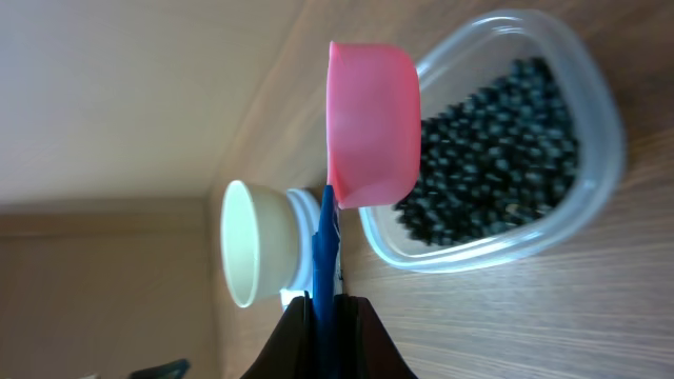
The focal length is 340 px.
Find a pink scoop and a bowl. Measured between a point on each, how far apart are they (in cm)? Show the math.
Pink scoop: pixel (373, 79), depth ≈ 12.3 cm
Bowl: pixel (507, 36), depth ≈ 16.6 cm
Offset in the image plane ≈ 7.9 cm
Depth offset = 16.6 − 12.3 = 4.3 cm
Total distance = √(offset in the image plane² + depth offset²) = √(7.9² + 4.3²) = 9.0 cm
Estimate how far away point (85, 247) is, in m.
1.004
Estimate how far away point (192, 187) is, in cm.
110.8
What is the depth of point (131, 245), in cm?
105.7
